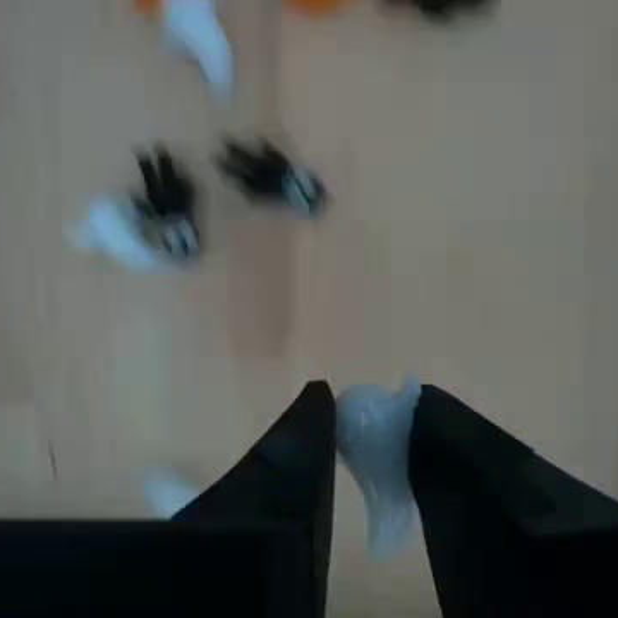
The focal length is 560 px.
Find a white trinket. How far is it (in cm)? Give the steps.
Location: (371, 428)
Edge pixels: (378, 386), (384, 554)
Apparent span = √((384 − 378)² + (554 − 386)²) = 168 px
True span ≈ 3.2 cm
Distance from the camera = focal length × true span / apparent span = 560 × 3.2 / 168 = 10.7 cm
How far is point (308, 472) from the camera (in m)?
0.070
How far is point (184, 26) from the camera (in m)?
0.171
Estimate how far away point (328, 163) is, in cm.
18.0
